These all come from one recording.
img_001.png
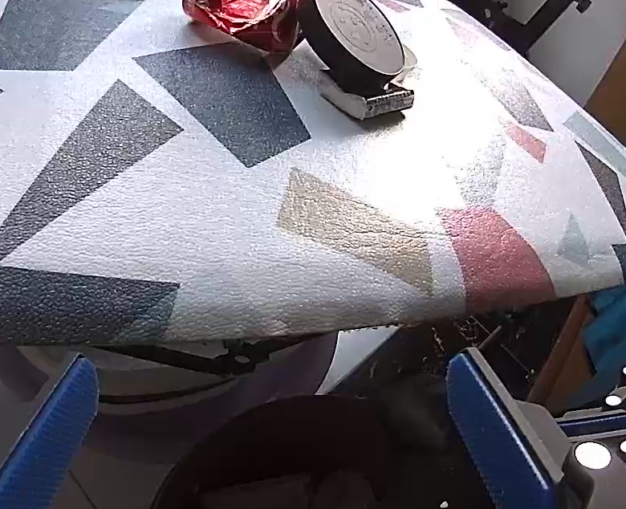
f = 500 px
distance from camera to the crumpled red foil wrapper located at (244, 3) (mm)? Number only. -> 350
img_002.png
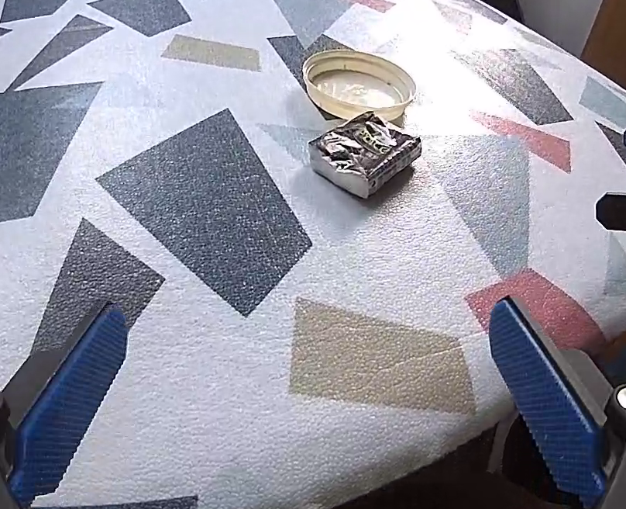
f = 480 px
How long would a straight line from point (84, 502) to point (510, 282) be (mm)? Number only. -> 237
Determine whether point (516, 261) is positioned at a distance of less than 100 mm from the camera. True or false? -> False
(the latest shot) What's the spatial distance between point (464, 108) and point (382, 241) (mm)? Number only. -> 184
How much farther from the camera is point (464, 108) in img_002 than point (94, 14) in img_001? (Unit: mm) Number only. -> 50
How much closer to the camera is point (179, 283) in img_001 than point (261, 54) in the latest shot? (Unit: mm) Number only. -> 190
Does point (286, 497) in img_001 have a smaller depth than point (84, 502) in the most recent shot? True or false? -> False
